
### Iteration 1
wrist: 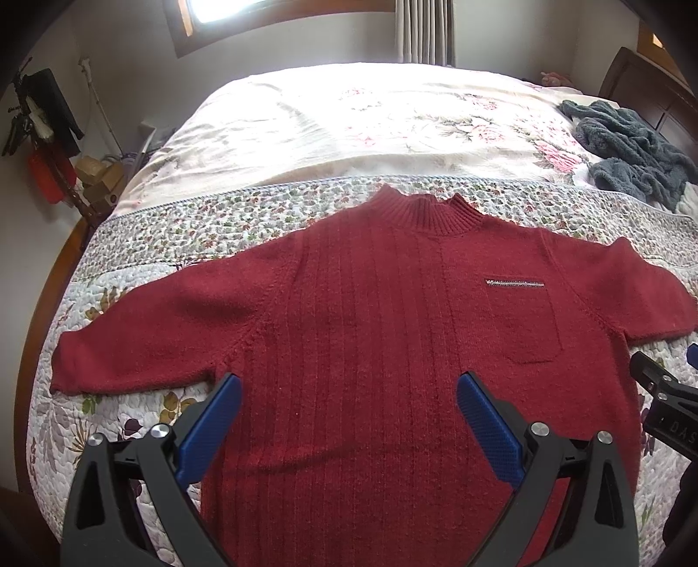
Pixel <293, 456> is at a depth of 7.5in.
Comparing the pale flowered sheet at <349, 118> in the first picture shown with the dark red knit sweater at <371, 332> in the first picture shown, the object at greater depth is the pale flowered sheet.
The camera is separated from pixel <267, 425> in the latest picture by 8.1in.

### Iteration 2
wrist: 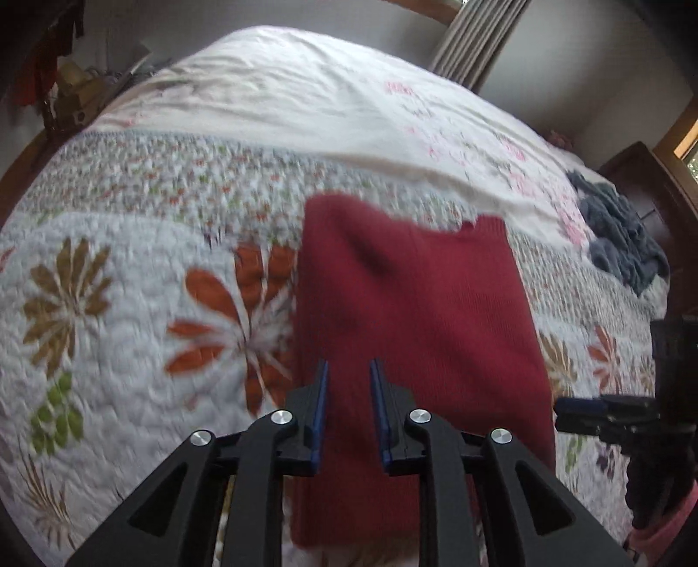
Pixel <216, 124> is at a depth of 12.3in.

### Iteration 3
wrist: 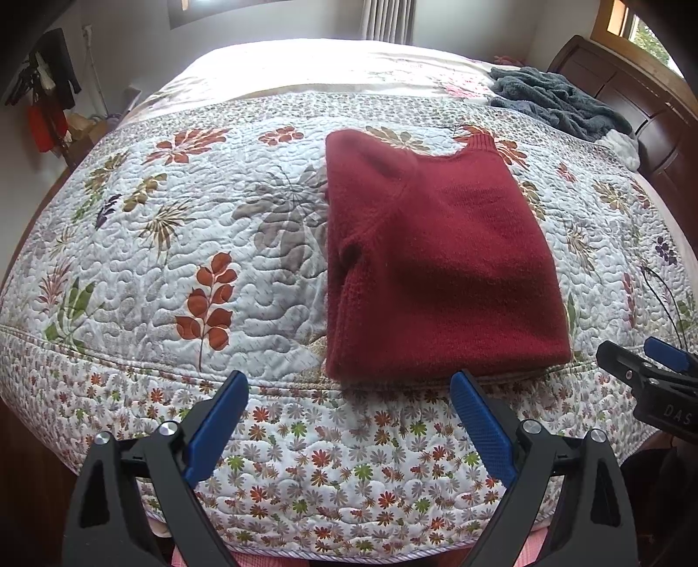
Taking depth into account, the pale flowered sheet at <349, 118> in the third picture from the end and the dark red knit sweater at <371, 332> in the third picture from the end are 21.3in apart.
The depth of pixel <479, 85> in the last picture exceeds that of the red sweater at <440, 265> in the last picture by 17.7in.
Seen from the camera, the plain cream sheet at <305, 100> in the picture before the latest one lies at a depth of 16.2in.
